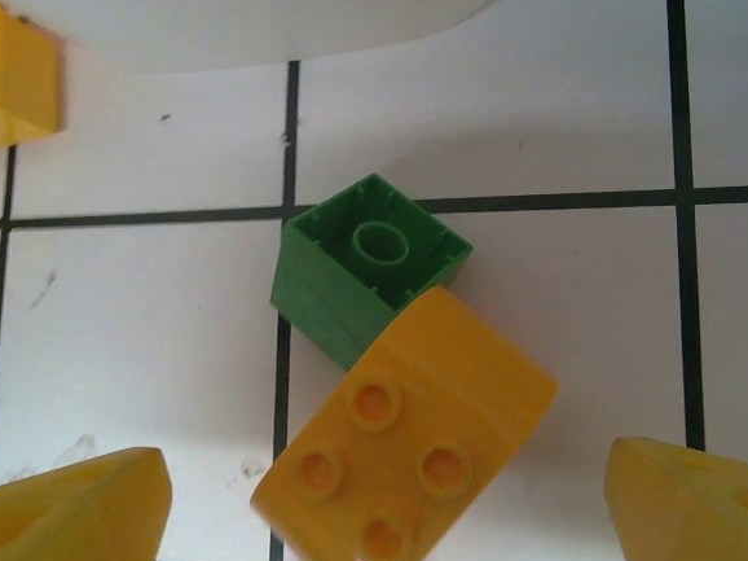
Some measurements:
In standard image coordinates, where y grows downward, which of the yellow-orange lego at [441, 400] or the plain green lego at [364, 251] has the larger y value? the yellow-orange lego
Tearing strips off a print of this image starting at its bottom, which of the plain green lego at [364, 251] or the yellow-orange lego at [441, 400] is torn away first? the yellow-orange lego
